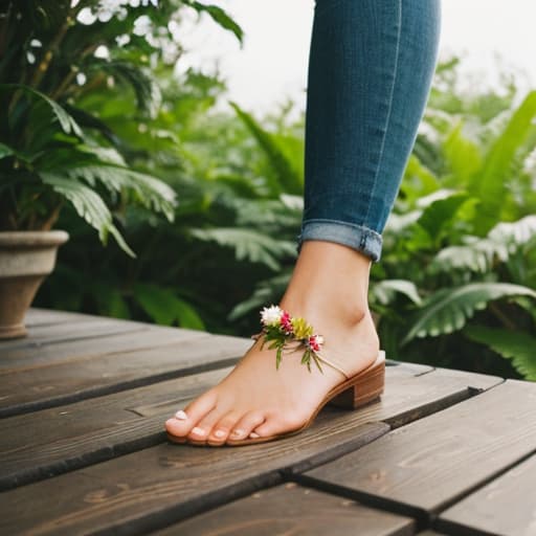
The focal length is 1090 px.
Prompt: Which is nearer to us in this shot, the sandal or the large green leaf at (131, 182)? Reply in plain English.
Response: Of the sandal and the large green leaf at (131, 182), nearest the camera position is the sandal.

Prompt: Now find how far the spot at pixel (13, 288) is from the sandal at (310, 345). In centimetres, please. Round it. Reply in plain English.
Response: A straight line from the sandal at (310, 345) to the spot at pixel (13, 288) would be 69 centimeters long.

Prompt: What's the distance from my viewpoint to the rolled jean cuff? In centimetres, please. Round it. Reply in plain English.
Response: The depth of the rolled jean cuff is 121 centimeters.

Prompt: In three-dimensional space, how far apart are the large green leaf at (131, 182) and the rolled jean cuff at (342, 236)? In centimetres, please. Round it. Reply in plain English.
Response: Taking depth into account, the large green leaf at (131, 182) and the rolled jean cuff at (342, 236) are 59 centimeters apart.

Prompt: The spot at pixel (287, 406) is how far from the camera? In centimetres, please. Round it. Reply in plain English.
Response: In this image, the depth of the spot at pixel (287, 406) is roughly 117 centimeters.

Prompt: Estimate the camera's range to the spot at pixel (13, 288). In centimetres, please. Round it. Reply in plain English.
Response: From where the picture was taken, the spot at pixel (13, 288) is about 173 centimeters away.

